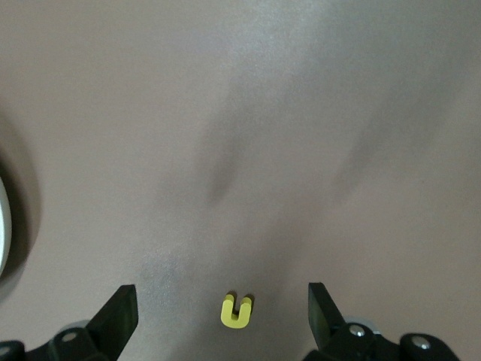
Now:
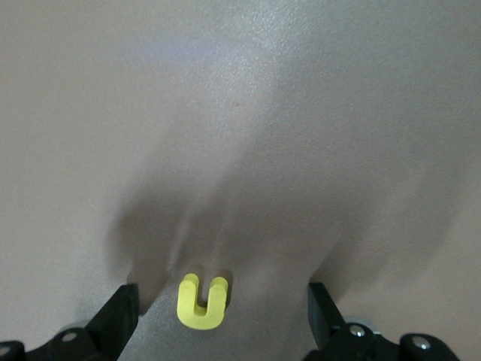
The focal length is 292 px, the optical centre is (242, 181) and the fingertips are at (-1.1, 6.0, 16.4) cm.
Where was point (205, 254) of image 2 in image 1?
[237, 274]
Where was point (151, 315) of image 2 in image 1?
[201, 316]
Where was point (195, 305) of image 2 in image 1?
[232, 313]
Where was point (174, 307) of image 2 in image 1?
[219, 313]
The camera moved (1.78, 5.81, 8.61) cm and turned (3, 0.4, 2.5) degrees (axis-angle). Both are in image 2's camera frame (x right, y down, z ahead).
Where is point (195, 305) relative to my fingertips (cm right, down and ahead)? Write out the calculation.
Match in image 1: (232, 313)
Lens distortion: small
With the camera's turn undone = (232, 313) rotated by (-3, -0.4, -2.5) degrees = (236, 332)
Disparity in x = 236 - 195 = 41 px
Pixels from centre = 236 - 242 = -6 px
Depth = (focal length × move right - pixels from centre × move ahead) / disparity = (292 × 1.78 - (-6) × 8.61) / 41 = (519.76 - (-51.66)) / 41 = 571.42 / 41 = 13.9 cm
Right of the camera = (x - centre x) × depth / focal length = (195 - 242) × 13.9 / 292 = -2.2 cm
Down from the camera = (y - centre y) × depth / focal length = (305 - 181) × 13.9 / 292 = 5.9 cm
From the fingertips = (right, down, depth) - fingertips = (-2.2, 5.9, 13.9) - (-1.1, 6.0, 16.4) = (-1.1, -0.1, -2.5) cm
Between the fingers? yes
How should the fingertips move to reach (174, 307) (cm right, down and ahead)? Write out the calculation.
Match in image 1: (219, 313)
Lens distortion: small
With the camera's turn undone = (219, 313) rotated by (-3, -0.4, -2.5) degrees = (223, 333)
Disparity in x = 223 - 174 = 49 px
Pixels from centre = 223 - 242 = -19 px
Depth = (focal length × move right - pixels from centre × move ahead) / disparity = (292 × 1.78 - (-19) × 8.61) / 49 = (519.76 - (-163.59)) / 49 = 683.35 / 49 = 13.9 cm
Right of the camera = (x - centre x) × depth / focal length = (174 - 242) × 13.9 / 292 = -3.2 cm
Down from the camera = (y - centre y) × depth / focal length = (307 - 181) × 13.9 / 292 = 6.0 cm
From the fingertips = (right, down, depth) - fingertips = (-3.2, 6.0, 13.9) - (-1.1, 6.0, 16.4) = (-2.1, 0.0, -2.5) cm
Between the fingers? maybe
